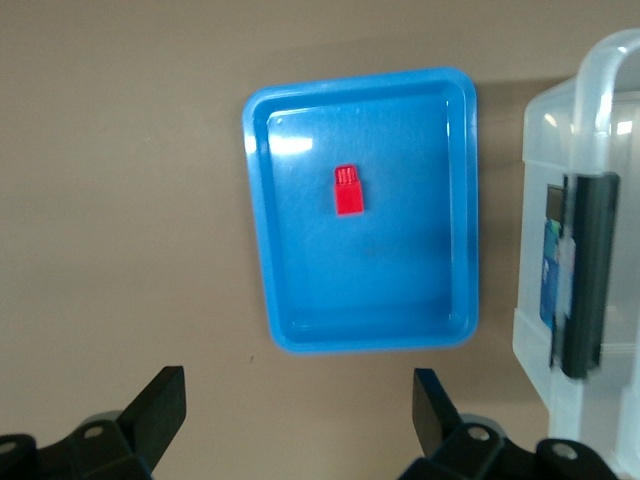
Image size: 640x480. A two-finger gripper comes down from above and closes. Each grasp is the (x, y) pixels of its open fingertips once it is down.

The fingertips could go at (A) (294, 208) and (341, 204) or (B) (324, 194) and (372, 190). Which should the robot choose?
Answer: B

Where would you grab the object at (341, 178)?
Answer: [[327, 190], [369, 186]]

